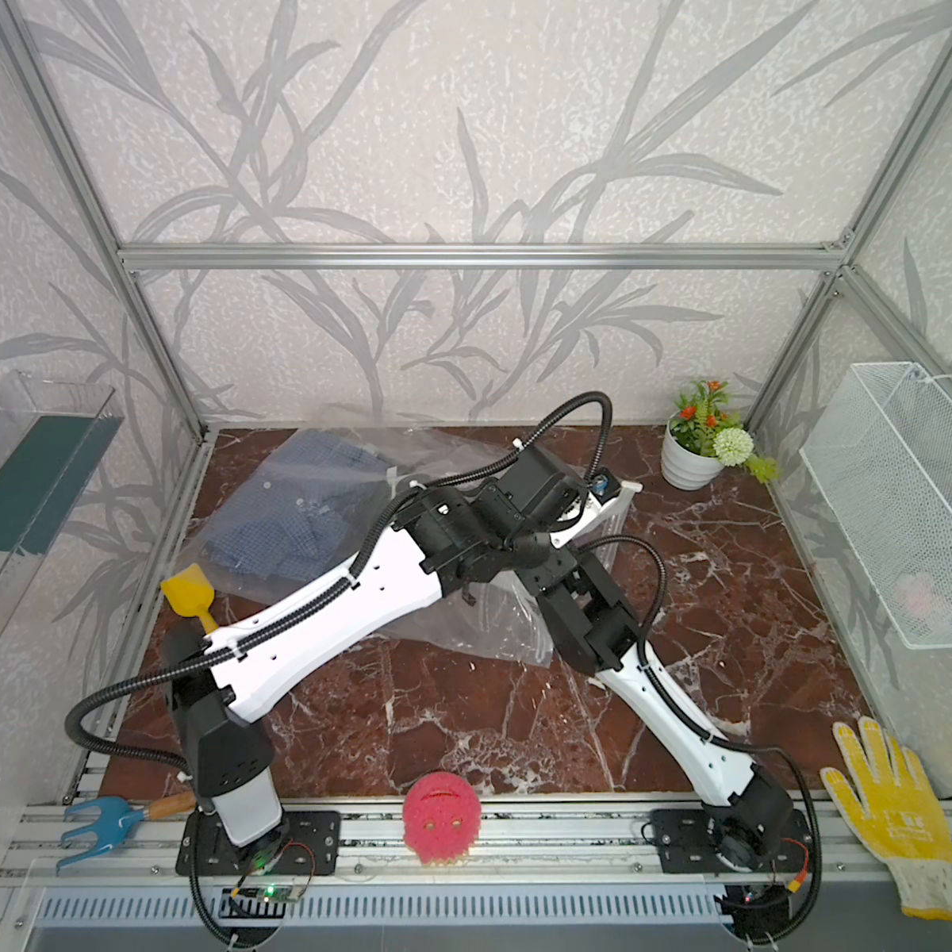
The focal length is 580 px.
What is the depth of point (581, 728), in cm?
84.4
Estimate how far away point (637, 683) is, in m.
0.68
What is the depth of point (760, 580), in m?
1.00
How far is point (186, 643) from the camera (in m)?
0.44
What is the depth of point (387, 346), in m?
1.12
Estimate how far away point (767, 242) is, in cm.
96.5
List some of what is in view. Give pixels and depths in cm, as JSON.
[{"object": "potted flower plant", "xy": [703, 437], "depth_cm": 102.6}]
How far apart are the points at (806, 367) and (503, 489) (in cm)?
87.9
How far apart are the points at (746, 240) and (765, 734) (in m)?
0.77
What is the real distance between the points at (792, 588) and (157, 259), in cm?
118.6
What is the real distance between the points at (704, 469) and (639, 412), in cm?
23.7
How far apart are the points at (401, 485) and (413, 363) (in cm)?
34.7
